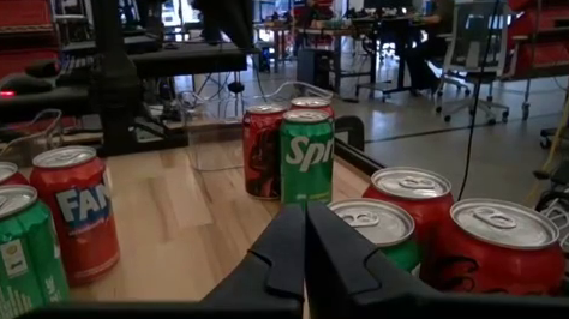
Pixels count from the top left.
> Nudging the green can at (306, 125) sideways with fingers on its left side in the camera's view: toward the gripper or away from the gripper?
away from the gripper
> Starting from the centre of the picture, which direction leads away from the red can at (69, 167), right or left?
right
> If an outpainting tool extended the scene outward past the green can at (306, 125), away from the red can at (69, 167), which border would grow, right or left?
right
